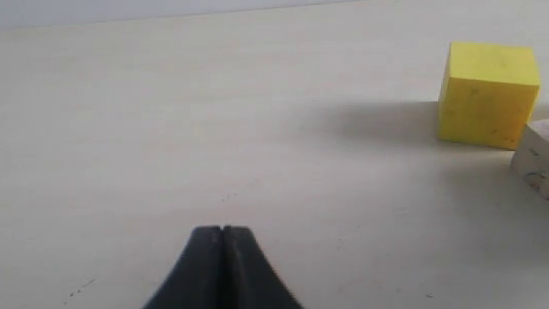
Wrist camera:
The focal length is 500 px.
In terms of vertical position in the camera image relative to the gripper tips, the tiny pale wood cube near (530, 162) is further up.
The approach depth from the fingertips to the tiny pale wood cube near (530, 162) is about 227 mm.
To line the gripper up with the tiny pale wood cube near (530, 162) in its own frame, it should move 217 mm right and 75 mm down.
